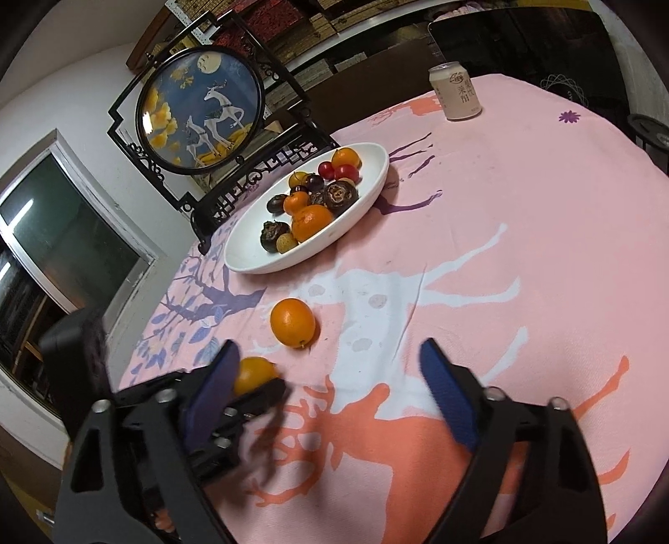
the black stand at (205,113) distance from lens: 42.8 cm
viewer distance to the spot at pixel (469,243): 17.1 cm
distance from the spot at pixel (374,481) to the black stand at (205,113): 63.1 cm
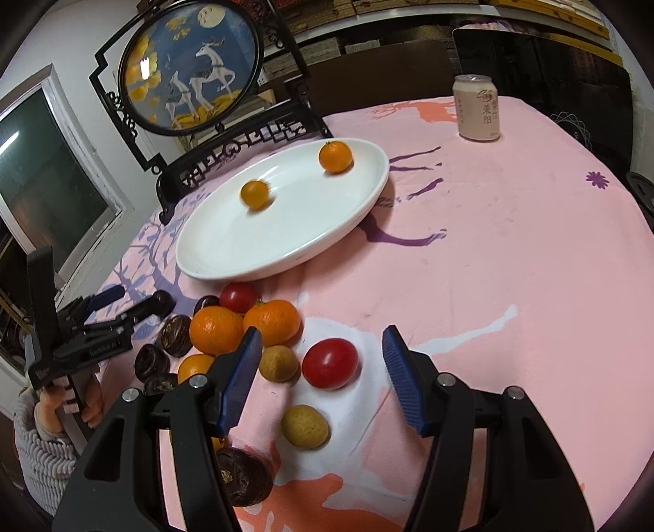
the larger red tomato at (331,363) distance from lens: 12.6 cm
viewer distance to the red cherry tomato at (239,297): 18.7 cm
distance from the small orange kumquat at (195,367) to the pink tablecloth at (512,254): 23.6 cm
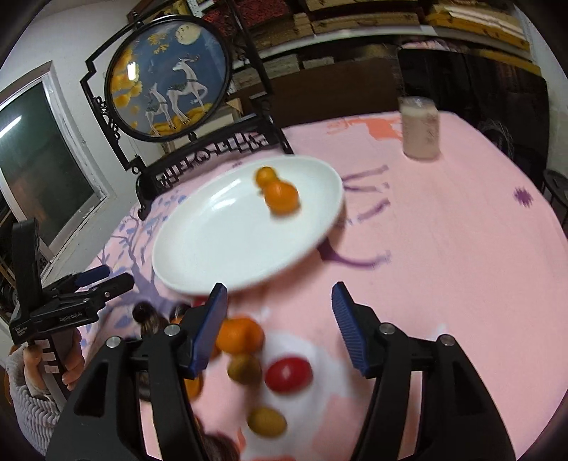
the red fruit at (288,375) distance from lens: 11.8 cm
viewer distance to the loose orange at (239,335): 14.5 cm
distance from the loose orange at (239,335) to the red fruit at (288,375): 4.8 cm
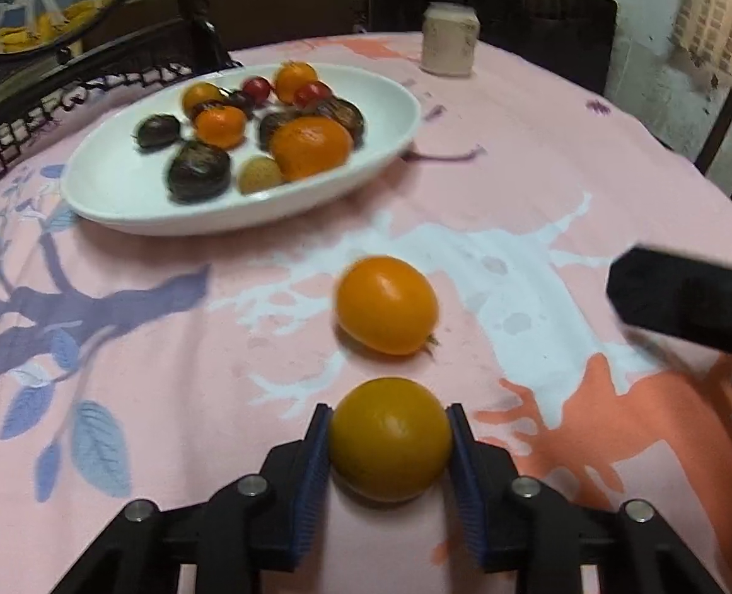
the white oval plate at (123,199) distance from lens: 21.2 cm
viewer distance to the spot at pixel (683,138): 99.3 cm
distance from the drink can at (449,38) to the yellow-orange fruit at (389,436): 43.3 cm
